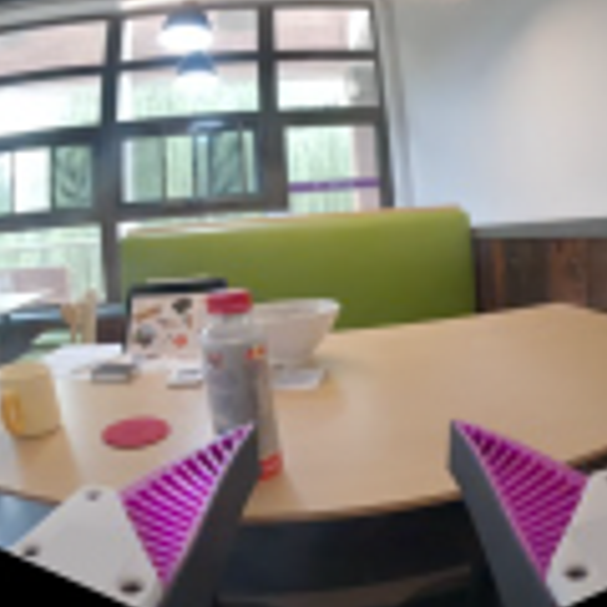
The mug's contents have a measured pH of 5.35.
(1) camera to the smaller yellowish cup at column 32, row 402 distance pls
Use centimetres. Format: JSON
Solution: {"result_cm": 47.1}
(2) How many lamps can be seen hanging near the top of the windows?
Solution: Two lamps
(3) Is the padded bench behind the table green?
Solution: Yes, the padded bench behind the table is green.
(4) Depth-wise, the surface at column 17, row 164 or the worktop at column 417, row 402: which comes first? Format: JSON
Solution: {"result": "worktop at column 417, row 402"}
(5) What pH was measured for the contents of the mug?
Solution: The measured pH was 5.35.
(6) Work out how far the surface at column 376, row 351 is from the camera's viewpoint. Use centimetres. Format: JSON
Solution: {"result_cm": 81.1}
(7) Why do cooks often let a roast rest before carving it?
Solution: Resting lets the meat hold on to more of its juices when it is cut.
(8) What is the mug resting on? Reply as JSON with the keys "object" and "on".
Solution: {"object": "mug", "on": "table"}
